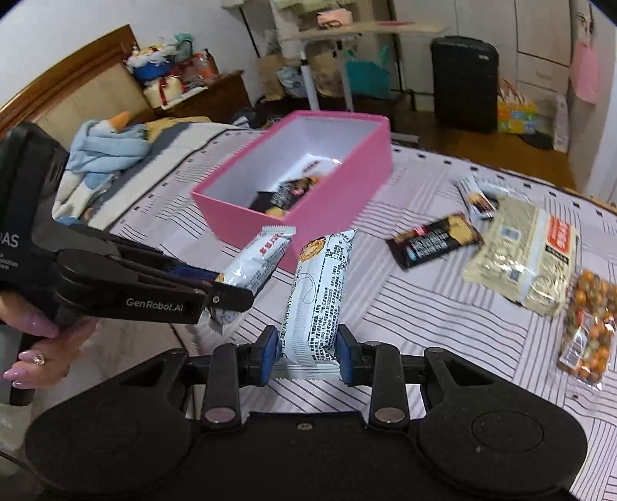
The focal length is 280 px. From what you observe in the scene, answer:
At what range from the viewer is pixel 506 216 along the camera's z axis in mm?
320

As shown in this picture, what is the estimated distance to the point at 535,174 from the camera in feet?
3.309

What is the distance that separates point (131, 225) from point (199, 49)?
1.395 metres

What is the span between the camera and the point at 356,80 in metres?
1.274

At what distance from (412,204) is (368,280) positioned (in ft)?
0.536

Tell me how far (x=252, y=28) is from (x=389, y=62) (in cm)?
98.3

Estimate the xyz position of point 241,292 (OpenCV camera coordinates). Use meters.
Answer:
(-0.046, 0.018, 0.203)

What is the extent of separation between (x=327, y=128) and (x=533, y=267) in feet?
1.430

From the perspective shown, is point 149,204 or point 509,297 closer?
point 509,297

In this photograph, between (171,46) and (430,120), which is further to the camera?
(430,120)

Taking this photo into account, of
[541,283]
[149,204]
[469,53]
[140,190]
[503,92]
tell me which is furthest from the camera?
[503,92]

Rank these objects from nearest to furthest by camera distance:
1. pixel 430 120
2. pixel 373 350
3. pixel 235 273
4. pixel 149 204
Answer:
pixel 373 350, pixel 235 273, pixel 149 204, pixel 430 120

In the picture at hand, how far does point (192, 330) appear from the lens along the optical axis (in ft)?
1.227

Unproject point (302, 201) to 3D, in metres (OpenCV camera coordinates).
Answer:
(-0.003, -0.076, 0.324)

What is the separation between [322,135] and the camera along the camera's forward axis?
0.537 meters

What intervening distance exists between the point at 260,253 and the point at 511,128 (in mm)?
1752

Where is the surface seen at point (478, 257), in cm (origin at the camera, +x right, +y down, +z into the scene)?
(21.9, -1.4, 31.5)

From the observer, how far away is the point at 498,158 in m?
1.126

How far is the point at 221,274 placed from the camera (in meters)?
0.222

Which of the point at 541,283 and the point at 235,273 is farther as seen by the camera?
the point at 541,283

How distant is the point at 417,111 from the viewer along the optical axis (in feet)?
5.041

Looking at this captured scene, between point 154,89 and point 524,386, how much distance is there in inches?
63.79

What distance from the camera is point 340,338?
12.6 cm
